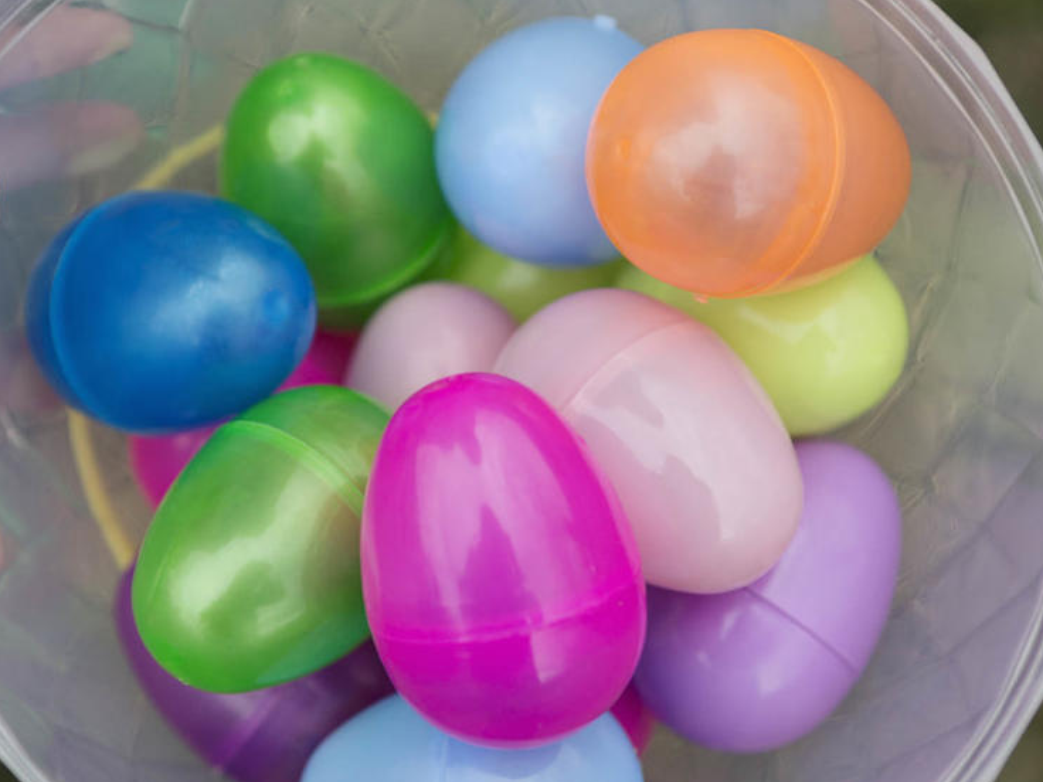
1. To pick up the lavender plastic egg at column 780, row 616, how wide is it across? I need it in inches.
I'd estimate 1.5 in.
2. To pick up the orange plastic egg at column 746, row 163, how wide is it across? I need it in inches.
I'd estimate 1.7 in.
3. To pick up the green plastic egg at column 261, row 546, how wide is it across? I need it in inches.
I'd estimate 1.4 in.
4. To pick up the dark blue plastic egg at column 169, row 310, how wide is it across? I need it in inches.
I'd estimate 1.6 in.
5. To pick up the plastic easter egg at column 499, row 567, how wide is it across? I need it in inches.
I'd estimate 1.6 in.
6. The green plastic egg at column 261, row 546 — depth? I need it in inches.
Around 12.5 in.
